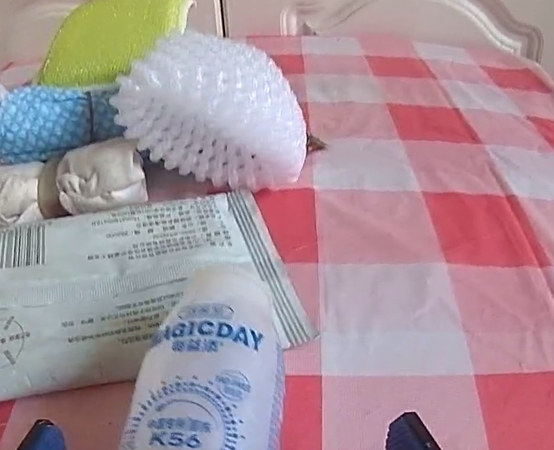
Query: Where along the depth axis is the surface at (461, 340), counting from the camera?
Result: About 17.3 cm from the camera.
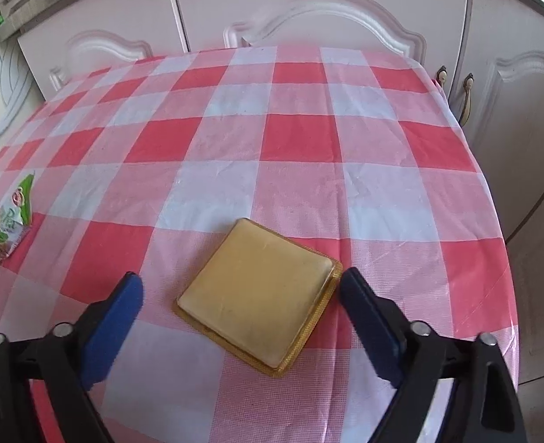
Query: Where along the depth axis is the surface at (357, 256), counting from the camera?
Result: About 13.2 cm from the camera.
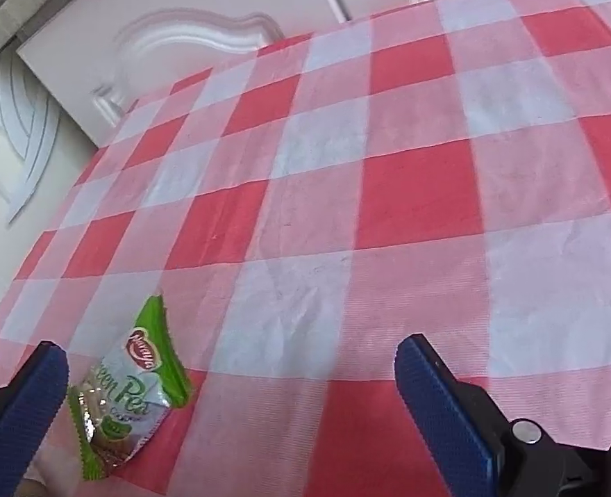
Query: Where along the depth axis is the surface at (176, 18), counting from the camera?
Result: About 36.1 cm from the camera.
